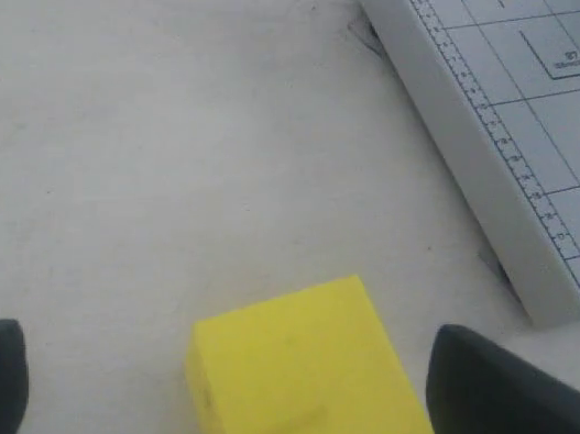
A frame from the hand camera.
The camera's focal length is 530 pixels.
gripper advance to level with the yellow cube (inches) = 1
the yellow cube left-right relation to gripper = right
